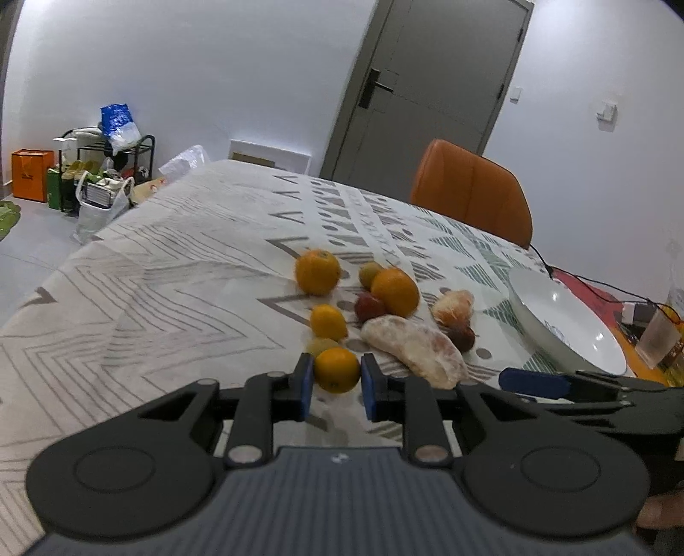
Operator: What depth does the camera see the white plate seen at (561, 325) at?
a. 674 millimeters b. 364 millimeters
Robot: b. 364 millimeters
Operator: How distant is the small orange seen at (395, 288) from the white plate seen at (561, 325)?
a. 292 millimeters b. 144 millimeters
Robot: a. 292 millimeters
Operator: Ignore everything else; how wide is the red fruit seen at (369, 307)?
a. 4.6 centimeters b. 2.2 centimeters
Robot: b. 2.2 centimeters
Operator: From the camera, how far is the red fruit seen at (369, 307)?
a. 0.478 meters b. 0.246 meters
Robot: b. 0.246 meters
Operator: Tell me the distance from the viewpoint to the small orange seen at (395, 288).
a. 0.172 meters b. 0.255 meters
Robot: b. 0.255 meters
